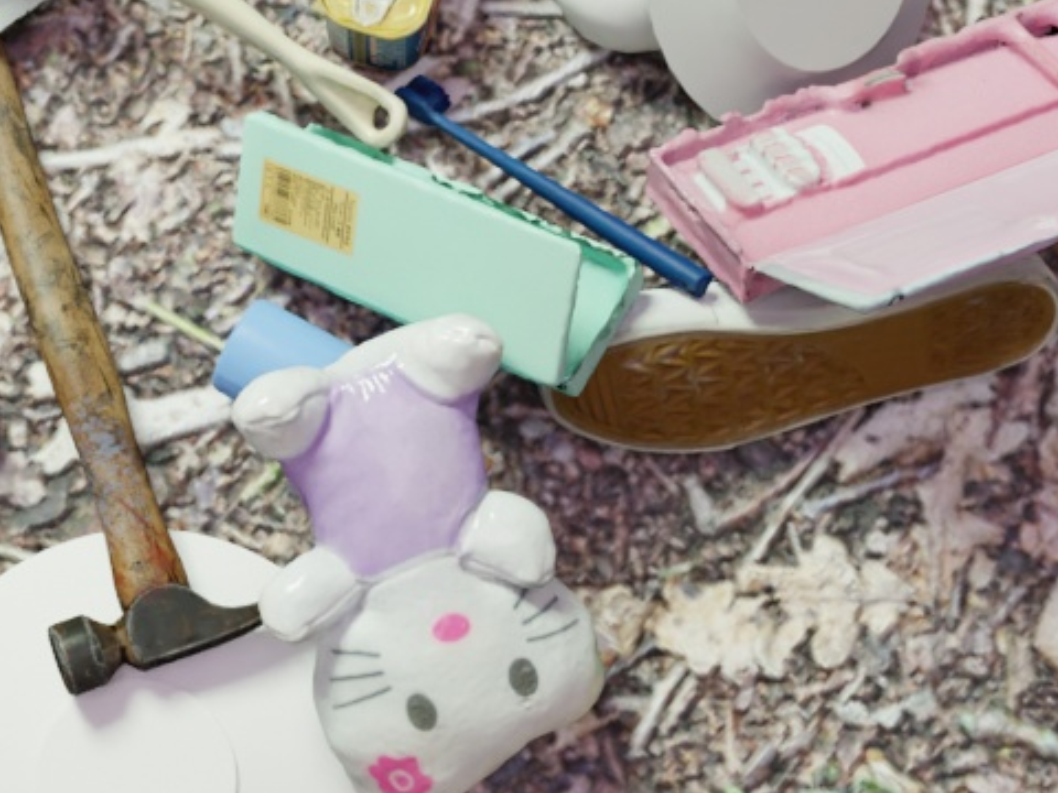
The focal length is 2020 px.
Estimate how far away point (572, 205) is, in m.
0.913
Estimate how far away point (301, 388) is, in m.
0.900
